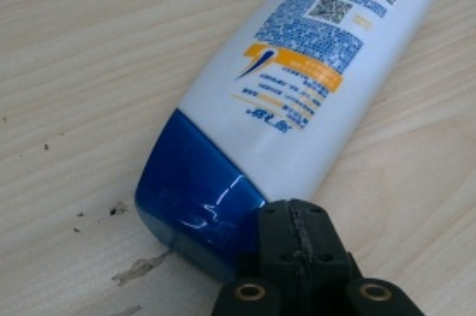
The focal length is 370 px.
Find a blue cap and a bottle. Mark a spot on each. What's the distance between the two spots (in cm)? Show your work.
Blue cap: at (198, 201), depth ≈ 10.8 cm
Bottle: at (275, 105), depth ≈ 11.6 cm
Offset across the image ≈ 3.8 cm
Depth offset = 11.6 − 10.8 = 0.8 cm
Straight-line distance = √(offset across the image² + depth offset²) = √(3.8² + 0.8²) = 3.9 cm
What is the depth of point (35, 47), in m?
0.164
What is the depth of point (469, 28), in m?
0.187
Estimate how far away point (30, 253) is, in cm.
12.8
